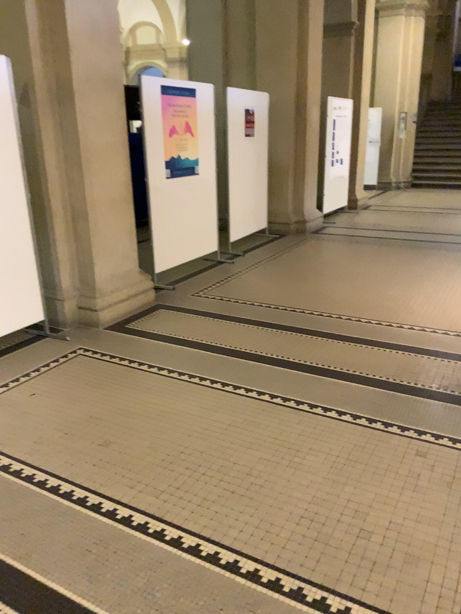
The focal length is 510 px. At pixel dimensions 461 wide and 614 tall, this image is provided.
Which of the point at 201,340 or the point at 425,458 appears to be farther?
the point at 201,340

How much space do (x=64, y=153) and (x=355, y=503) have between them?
3.07m

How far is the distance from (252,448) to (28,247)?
2224 millimetres

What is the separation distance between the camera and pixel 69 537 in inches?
76.0

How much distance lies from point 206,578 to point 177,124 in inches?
166

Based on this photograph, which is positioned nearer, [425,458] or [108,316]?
[425,458]

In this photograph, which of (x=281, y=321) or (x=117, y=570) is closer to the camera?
(x=117, y=570)

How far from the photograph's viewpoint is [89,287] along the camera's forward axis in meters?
4.08

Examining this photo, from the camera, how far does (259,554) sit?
1822 millimetres

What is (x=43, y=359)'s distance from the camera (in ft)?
11.4

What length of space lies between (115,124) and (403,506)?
3.35 m

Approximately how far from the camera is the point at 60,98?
363 centimetres

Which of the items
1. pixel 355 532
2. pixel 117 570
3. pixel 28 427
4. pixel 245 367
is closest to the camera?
pixel 117 570

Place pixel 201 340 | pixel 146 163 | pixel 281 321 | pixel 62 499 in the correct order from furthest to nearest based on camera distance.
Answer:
pixel 146 163 > pixel 281 321 > pixel 201 340 > pixel 62 499

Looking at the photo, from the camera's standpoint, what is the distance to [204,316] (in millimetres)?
4277

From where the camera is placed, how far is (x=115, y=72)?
3.93m

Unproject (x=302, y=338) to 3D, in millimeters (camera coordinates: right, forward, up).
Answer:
(534, 3729, -278)

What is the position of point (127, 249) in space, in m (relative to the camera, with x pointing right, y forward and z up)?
(-0.86, 4.32, 0.43)

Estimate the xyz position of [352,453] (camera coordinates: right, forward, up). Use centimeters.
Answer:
(58, 238, -72)

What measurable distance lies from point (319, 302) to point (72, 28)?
2.84 metres

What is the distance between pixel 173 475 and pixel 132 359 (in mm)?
1318

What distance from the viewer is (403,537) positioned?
1884mm

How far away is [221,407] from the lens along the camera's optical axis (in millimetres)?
2842
